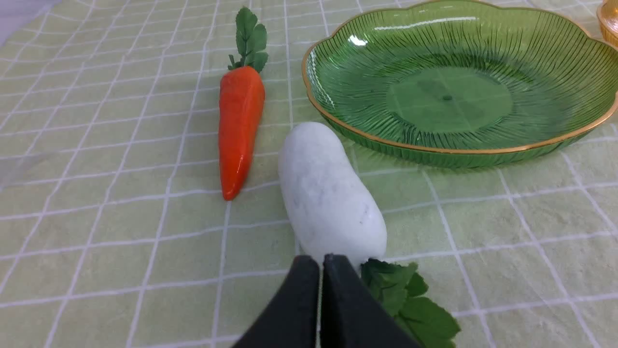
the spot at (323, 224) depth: 8.9in.
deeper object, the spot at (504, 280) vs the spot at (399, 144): The spot at (399, 144).
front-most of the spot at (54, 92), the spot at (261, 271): The spot at (261, 271).
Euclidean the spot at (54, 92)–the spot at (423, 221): 16.3in.
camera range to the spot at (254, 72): 15.2in.
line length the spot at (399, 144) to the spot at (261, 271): 4.7in.
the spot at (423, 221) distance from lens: 11.1in.
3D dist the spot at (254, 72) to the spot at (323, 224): 8.1in.
